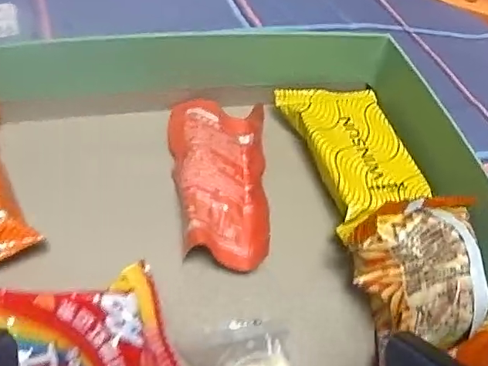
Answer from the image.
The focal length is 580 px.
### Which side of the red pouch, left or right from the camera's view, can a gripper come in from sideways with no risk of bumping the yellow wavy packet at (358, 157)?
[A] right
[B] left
[B] left

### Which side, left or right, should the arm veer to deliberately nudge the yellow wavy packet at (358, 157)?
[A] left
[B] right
[B] right

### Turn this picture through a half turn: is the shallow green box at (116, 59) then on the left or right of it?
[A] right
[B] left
[A] right

